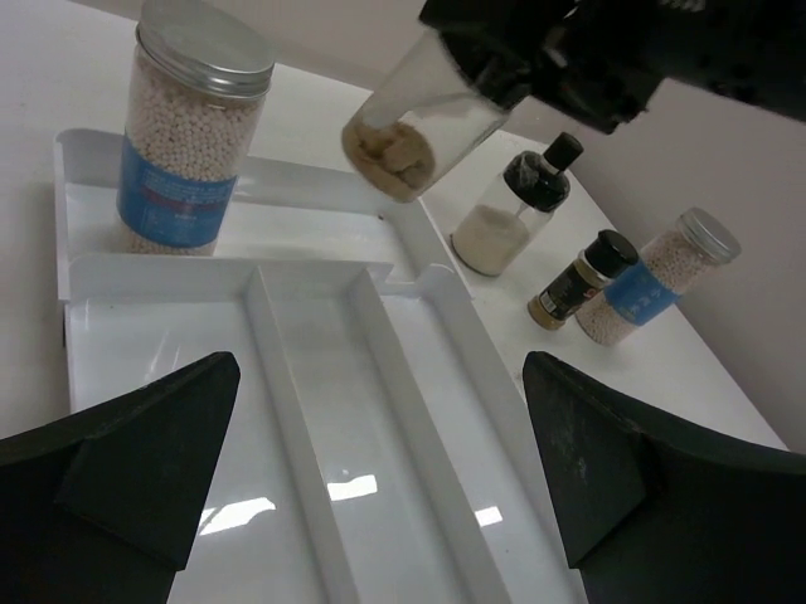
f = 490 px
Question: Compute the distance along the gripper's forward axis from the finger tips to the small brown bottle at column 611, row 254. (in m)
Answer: I'd say 0.216 meters.

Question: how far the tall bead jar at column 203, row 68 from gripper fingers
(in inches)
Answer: Approximately 5.9 inches.

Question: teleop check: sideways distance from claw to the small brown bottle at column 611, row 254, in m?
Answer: 0.189 meters right to line up with the small brown bottle at column 611, row 254.

